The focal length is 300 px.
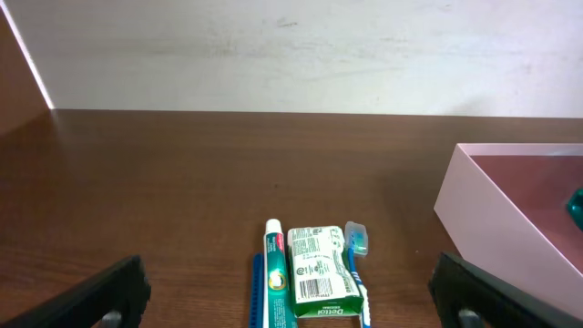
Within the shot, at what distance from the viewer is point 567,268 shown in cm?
18.3

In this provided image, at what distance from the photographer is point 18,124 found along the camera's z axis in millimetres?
566

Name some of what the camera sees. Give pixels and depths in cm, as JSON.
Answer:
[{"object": "green soap box", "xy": [318, 274], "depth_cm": 24.8}, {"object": "blue toothbrush", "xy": [357, 246], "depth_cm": 30.4}, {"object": "toothpaste tube", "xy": [274, 274], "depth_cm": 26.5}]

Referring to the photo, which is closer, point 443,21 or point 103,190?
point 103,190

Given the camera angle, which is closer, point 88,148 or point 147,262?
point 147,262

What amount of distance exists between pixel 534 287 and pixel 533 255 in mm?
23

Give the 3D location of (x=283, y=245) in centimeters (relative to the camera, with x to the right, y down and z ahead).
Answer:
(-0.8, 8.0, 29.5)

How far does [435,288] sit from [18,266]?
382 mm

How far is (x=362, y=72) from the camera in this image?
1.886ft

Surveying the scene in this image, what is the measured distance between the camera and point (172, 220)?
1.153ft

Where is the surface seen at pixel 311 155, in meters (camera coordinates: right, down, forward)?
(0.032, -0.016, 0.481)

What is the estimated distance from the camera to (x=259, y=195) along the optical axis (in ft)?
1.290

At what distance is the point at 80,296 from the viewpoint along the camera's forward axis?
0.220 feet

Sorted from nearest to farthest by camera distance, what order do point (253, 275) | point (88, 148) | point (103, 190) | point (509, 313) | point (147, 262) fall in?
point (509, 313), point (253, 275), point (147, 262), point (103, 190), point (88, 148)

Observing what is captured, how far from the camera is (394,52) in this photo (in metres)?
0.551

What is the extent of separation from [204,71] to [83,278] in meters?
0.423

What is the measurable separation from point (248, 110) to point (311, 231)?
0.394m

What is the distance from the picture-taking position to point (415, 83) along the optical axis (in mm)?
582
